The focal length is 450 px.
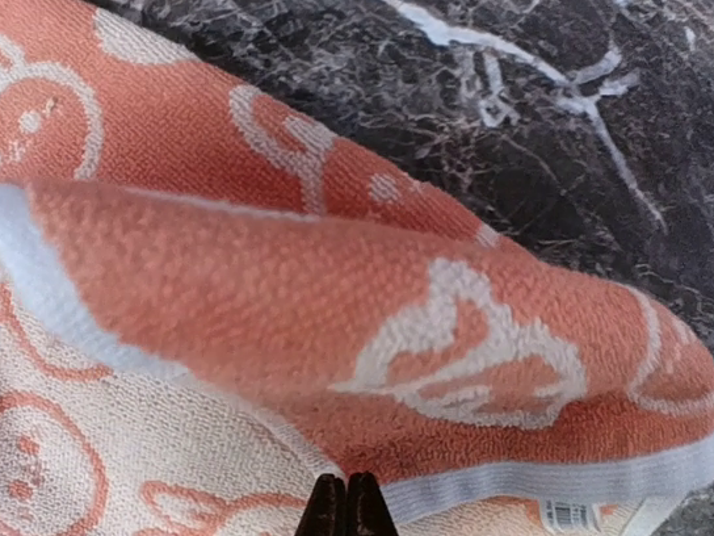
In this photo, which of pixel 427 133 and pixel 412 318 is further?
pixel 427 133

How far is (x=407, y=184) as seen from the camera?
0.097 meters

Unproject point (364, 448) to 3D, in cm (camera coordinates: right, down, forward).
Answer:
(0.2, 4.4, 10.4)

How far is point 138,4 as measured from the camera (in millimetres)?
100

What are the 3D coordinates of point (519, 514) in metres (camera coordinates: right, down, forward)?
(0.048, 0.072, 0.113)

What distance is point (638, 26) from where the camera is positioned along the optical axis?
0.110 metres

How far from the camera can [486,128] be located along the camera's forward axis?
0.356 ft

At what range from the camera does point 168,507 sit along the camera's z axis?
107 millimetres

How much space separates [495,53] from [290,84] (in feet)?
0.181

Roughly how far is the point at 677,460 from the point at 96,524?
163 millimetres

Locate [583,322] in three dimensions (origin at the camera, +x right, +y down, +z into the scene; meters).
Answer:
(0.043, 0.010, 0.078)

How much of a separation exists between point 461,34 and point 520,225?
0.053 metres

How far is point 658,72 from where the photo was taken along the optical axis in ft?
0.364

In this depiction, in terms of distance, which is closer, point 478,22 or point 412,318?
point 412,318

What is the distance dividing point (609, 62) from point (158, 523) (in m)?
0.189

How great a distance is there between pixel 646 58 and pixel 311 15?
0.103 metres

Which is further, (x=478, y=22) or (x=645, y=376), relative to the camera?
(x=478, y=22)

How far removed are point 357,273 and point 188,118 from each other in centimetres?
5.8

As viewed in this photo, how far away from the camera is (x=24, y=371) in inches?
3.94

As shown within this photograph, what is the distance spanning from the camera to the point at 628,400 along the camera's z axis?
0.291 ft

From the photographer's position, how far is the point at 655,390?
0.086 m
